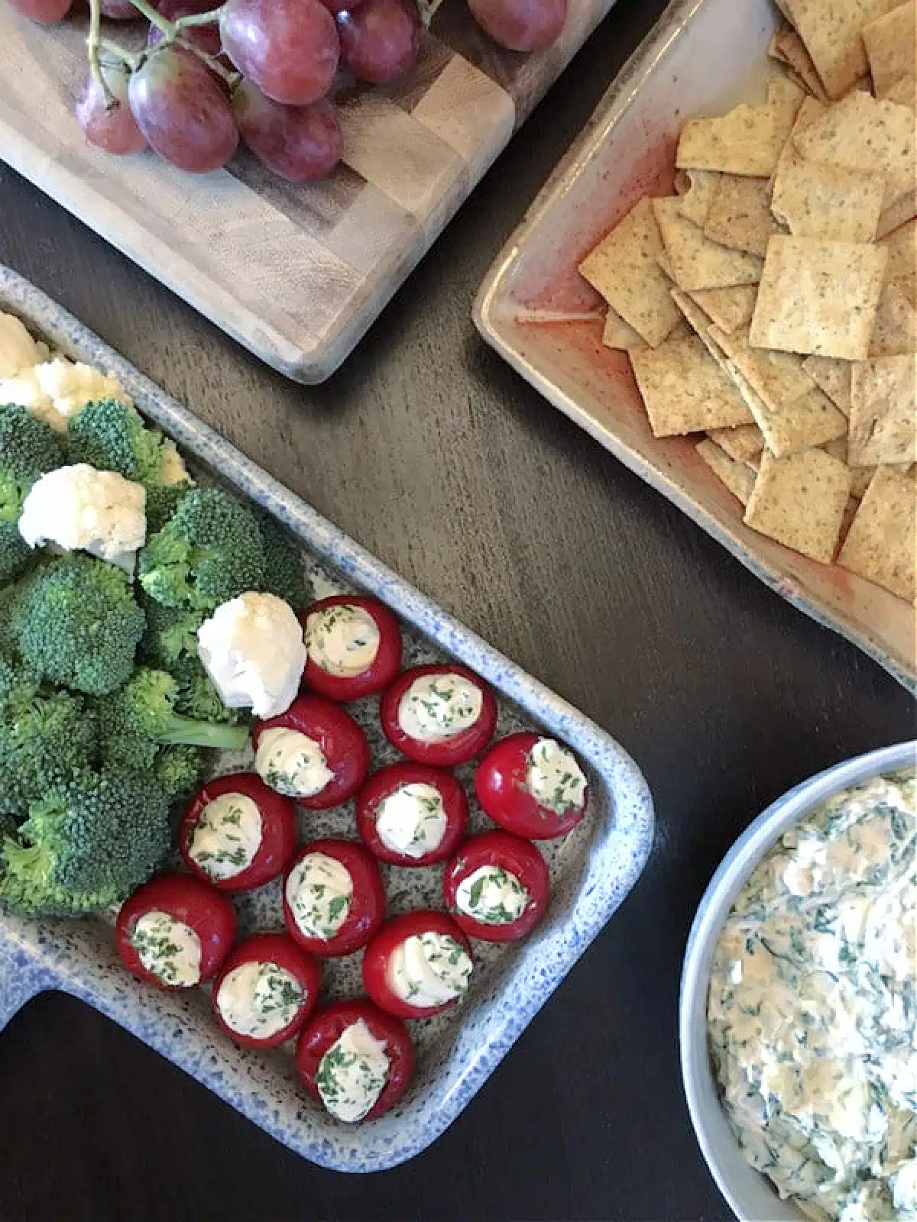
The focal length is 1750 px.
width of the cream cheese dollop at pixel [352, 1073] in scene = 1.9 centimeters.
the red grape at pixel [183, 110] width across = 2.3 centimeters.
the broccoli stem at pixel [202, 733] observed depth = 47.0 centimeters.
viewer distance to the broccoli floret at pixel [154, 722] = 46.4 centimeters.
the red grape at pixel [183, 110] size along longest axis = 3.4 centimeters.
